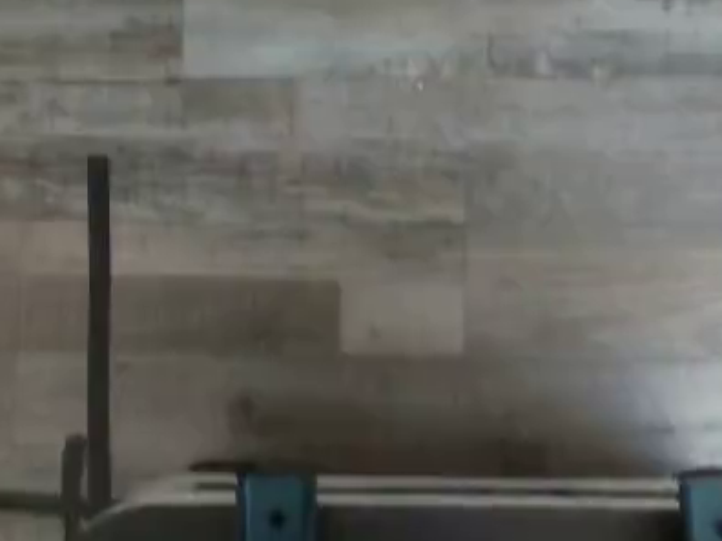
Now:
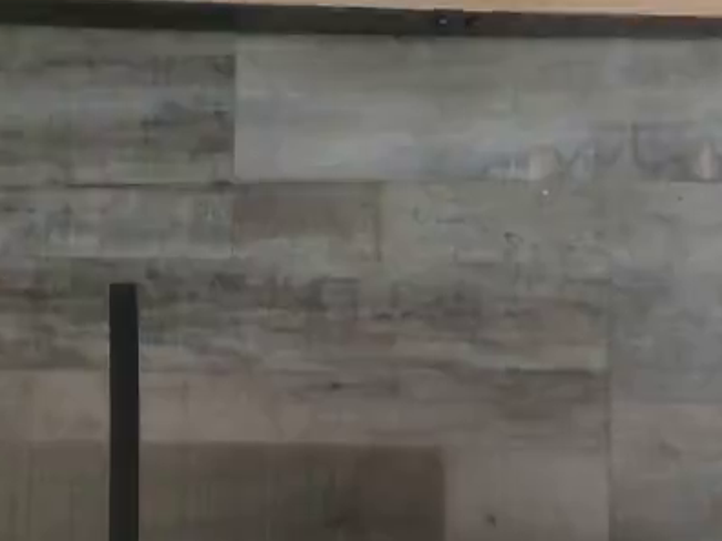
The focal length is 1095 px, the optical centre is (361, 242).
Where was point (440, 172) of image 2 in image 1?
[339, 71]
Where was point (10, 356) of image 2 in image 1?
[12, 209]
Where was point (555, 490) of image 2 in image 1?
[423, 312]
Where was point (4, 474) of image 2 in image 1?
[9, 298]
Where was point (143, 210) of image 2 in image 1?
[112, 100]
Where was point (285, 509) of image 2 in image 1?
[219, 325]
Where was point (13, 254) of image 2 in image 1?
[15, 133]
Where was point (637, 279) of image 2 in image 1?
[488, 152]
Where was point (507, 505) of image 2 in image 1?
[387, 323]
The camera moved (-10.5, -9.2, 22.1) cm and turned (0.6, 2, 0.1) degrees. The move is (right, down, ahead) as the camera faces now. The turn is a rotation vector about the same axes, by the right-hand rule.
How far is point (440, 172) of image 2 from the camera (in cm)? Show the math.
In image 1: (339, 71)
Lens distortion: small
With the camera's turn undone = (339, 71) rotated by (-0.6, -2, -0.1) degrees = (300, 83)
Parallax in x = 300 - 440 = -140 px
Pixels from centre = 300 - 361 = -61 px
Depth = (focal length * move right - pixels from centre * move ahead) / parallax = (1095 * (-10.5) - (-61) * 22.1) / (-140) = (-11497.5 - (-1348.1)) / (-140) = -10149.4 / (-140) = 72.5 cm
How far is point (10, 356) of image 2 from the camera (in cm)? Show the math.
In image 1: (12, 209)
Lens distortion: small
With the camera's turn undone = (12, 209) rotated by (-0.6, -2, -0.1) degrees = (-31, 221)
Parallax in y = 221 - 356 = -135 px
Pixels from centre = 221 - 242 = -21 px
Depth = (focal length * move down - pixels from centre * move ahead) / parallax = (1095 * (-9.2) - (-21) * 22.1) / (-135) = (-10074 - (-464.1)) / (-135) = -9609.9 / (-135) = 71.2 cm
